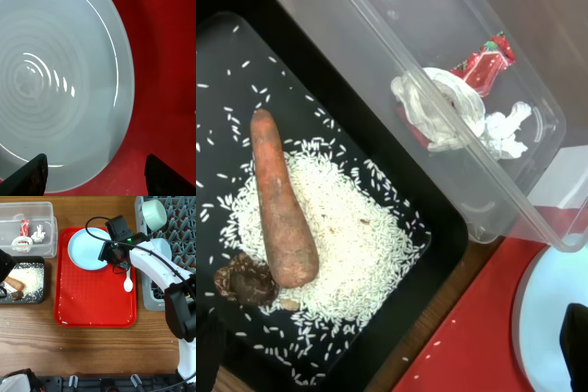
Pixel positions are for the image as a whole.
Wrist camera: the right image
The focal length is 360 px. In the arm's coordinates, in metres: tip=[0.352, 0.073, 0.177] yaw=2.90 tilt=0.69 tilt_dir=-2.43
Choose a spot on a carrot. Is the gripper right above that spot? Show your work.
Carrot: pixel (281, 201)
Spot straight below the gripper: (292, 267)
Gap right in the picture ≈ -0.007 m
Gap up in the picture ≈ 0.041 m
Picture right, in the arm's axes = (cos(yaw), sin(yaw)) = (cos(2.90), sin(2.90)) = (-0.971, 0.239)
Picture up, in the arm's axes = (-sin(yaw), cos(yaw)) = (-0.239, -0.971)
Move = gap right · picture right + gap up · picture up = -0.007 · (-0.971, 0.239) + 0.041 · (-0.239, -0.971) = (-0.003, -0.041) m
Target = tip + move = (0.352, 0.073) + (-0.003, -0.041) = (0.349, 0.032) m
Length of the move = √((-0.003)² + (-0.041)²) = 0.041 m
Lined up (within 0.02 m)? 0.041 ≥ 0.02, so no
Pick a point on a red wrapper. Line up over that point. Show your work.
Red wrapper: pixel (482, 60)
Spot straight below the gripper: (292, 267)
Gap right in the picture ≈ 0.162 m
Gap up in the picture ≈ 0.177 m
Picture right, in the arm's axes = (cos(yaw), sin(yaw)) = (cos(2.90), sin(2.90)) = (-0.971, 0.239)
Picture up, in the arm's axes = (-sin(yaw), cos(yaw)) = (-0.239, -0.971)
Move = gap right · picture right + gap up · picture up = 0.162 · (-0.971, 0.239) + 0.177 · (-0.239, -0.971) = (-0.200, -0.133) m
Target = tip + move = (0.352, 0.073) + (-0.200, -0.133) = (0.152, -0.060) m
Length of the move = √((-0.200)² + (-0.133)²) = 0.240 m
Lined up already (within 0.02 m)? 0.240 ≥ 0.02, so no
